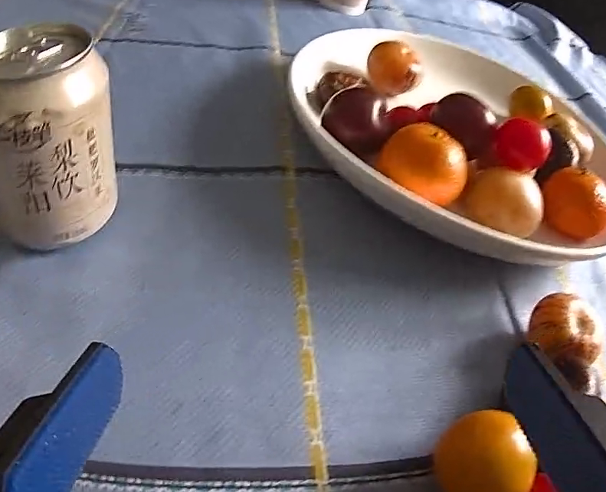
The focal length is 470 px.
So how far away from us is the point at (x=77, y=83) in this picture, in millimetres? That's 156 mm.
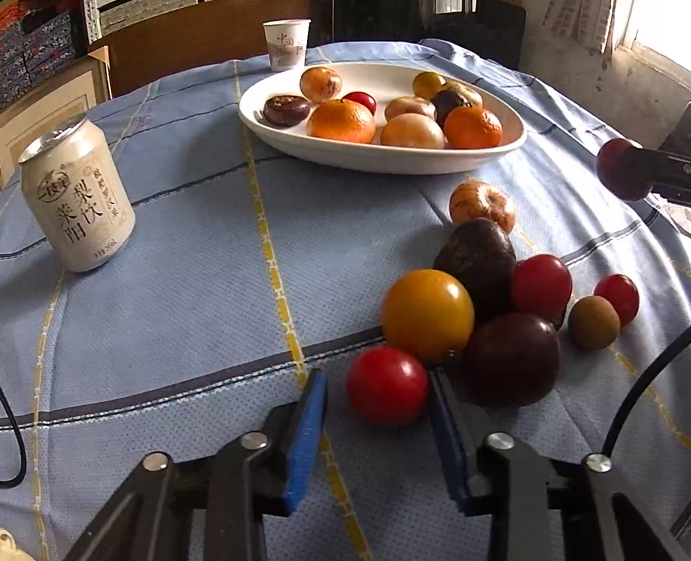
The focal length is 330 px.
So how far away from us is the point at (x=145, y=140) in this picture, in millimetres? That's 298 mm.
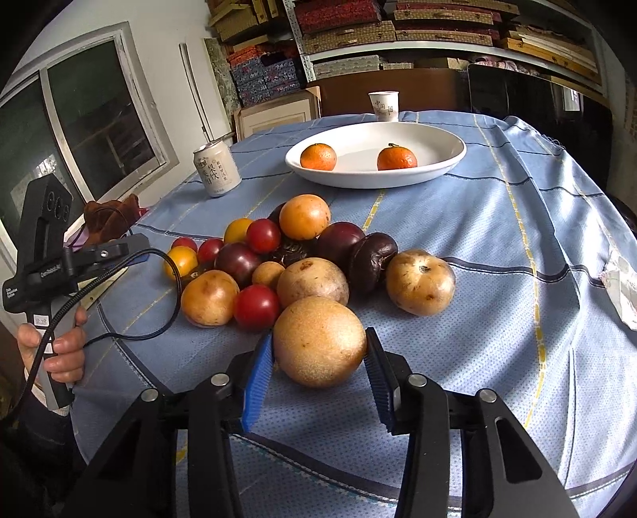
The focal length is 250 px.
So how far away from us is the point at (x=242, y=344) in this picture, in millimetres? That's 152 mm.
